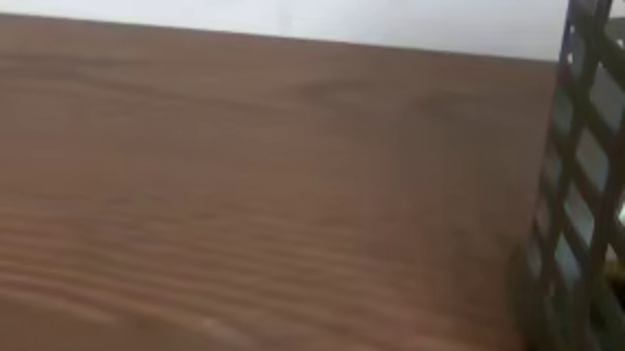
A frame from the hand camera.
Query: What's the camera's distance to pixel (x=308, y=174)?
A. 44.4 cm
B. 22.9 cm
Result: A.
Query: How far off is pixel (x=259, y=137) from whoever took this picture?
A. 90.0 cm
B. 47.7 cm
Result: B.
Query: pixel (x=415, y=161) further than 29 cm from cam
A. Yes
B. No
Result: A.
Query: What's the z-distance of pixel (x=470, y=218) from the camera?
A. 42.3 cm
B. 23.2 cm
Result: A.
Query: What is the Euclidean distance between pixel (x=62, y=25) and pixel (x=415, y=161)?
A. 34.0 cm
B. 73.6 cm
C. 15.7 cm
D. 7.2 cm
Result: A.
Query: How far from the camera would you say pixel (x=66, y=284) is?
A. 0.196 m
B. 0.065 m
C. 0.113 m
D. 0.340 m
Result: D.
